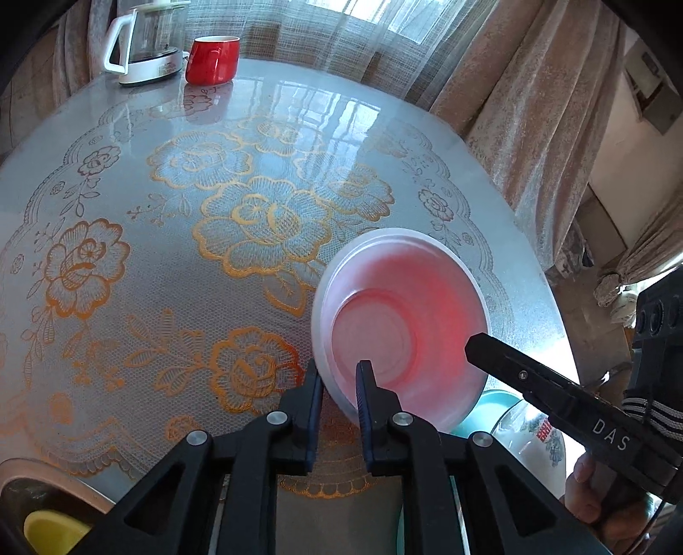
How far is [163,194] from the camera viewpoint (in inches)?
6.90

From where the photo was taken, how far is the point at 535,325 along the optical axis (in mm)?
292

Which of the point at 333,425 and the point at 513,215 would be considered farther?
the point at 513,215

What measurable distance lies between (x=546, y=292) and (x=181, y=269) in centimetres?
51.3

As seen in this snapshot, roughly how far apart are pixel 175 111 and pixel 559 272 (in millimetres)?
2230

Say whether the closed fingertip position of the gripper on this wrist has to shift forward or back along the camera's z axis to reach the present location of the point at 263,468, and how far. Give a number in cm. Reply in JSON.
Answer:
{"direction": "back", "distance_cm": 7.7}

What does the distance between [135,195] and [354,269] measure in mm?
201

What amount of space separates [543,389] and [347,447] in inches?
4.63

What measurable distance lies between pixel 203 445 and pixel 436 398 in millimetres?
131

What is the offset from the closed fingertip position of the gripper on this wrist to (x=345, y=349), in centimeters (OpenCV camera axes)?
(0.4, -0.3, 3.0)

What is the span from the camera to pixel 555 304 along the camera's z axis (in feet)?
1.169

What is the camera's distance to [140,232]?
0.154 metres

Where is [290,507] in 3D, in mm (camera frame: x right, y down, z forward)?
(-29, 122, 115)

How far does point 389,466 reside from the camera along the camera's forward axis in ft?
0.206

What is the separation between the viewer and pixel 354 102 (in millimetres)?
406

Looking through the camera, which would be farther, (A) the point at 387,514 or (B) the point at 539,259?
(B) the point at 539,259

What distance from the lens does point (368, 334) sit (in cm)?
17.0

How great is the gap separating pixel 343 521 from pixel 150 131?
414mm

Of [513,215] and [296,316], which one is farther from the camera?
[513,215]

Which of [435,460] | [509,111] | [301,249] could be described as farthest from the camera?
[509,111]

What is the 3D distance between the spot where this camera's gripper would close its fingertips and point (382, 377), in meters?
0.048

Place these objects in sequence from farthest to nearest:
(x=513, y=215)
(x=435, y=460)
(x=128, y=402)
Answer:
1. (x=513, y=215)
2. (x=128, y=402)
3. (x=435, y=460)

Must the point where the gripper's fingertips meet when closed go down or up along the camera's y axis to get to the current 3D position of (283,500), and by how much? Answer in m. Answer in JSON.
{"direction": "down", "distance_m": 0.082}

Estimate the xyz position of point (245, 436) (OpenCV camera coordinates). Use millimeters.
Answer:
(-27, 40, 65)

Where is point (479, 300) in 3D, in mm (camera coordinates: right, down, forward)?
(89, 1, 150)

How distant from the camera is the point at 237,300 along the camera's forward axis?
16.3 centimetres

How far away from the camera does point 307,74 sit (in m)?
0.424
